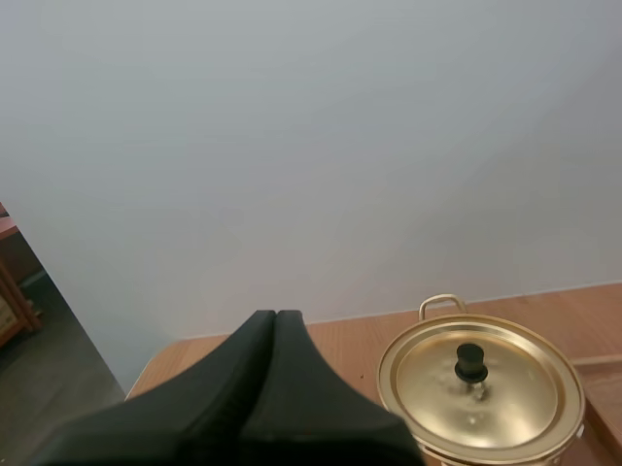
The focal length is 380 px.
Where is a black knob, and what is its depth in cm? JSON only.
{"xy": [471, 371], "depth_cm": 33.0}
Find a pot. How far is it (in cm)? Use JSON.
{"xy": [482, 390], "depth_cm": 32.2}
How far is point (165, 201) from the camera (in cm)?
50.1
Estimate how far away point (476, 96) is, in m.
0.424
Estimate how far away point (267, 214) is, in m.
0.503
